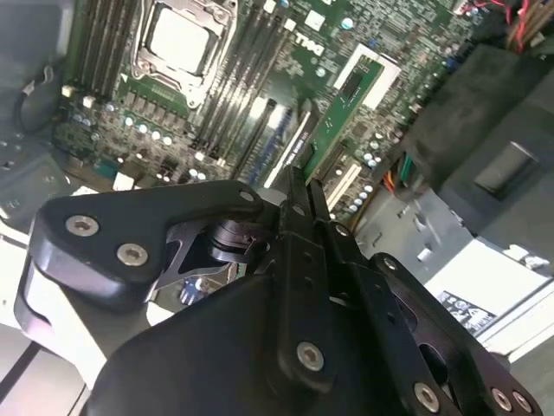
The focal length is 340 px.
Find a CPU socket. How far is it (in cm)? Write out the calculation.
Position in the image: (183, 38)
Endpoints: (136, 40), (224, 56)
Span in pixels = √((224 − 136)² + (56 − 40)²) = 89 px
Real span ≈ 7.9 cm
Depth = focal length × real span / span in pixels = 340 × 7.9 / 89 = 30.2 cm
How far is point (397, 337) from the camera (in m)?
0.08
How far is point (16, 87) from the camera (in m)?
0.28
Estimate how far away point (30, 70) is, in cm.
28.2
